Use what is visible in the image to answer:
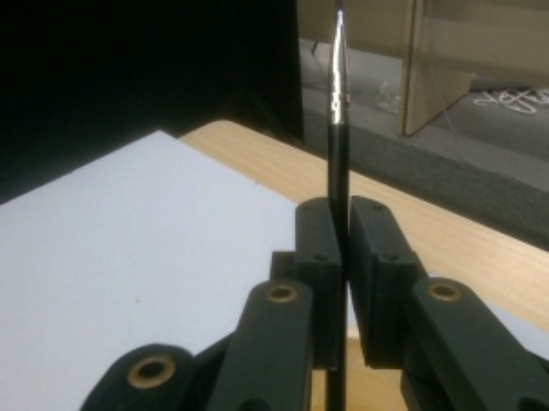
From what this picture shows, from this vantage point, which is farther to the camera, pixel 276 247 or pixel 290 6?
pixel 290 6

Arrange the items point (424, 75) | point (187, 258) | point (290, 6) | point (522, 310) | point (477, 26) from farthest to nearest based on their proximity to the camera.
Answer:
point (424, 75) → point (477, 26) → point (290, 6) → point (187, 258) → point (522, 310)

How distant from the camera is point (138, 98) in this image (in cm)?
96.2

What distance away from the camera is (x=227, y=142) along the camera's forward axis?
54.0 cm

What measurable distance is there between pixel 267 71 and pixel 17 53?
2.381ft

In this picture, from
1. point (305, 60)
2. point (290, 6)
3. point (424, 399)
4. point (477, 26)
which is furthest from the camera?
point (305, 60)

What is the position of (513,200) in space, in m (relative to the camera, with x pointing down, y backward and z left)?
(-0.020, -1.392, -0.884)

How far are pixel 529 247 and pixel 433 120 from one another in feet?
5.492

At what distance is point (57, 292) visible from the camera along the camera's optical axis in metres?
0.333

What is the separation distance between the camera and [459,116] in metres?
1.849

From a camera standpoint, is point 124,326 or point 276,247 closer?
point 124,326

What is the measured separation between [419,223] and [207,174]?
0.759ft

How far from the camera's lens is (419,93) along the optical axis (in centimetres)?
167.1

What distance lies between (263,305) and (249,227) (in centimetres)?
30.0

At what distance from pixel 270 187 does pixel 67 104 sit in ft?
1.896

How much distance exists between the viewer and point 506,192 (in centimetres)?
141.7

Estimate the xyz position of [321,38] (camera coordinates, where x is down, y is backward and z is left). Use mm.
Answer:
(-822, -1922, -234)

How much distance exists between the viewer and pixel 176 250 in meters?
0.354

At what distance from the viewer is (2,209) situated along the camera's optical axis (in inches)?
17.32

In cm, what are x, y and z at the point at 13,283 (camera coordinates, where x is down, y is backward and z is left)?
(6.6, -34.9, 22.1)

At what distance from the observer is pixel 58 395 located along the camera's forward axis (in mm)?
261

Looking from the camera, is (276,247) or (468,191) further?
(468,191)

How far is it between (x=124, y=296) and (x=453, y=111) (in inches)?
76.78
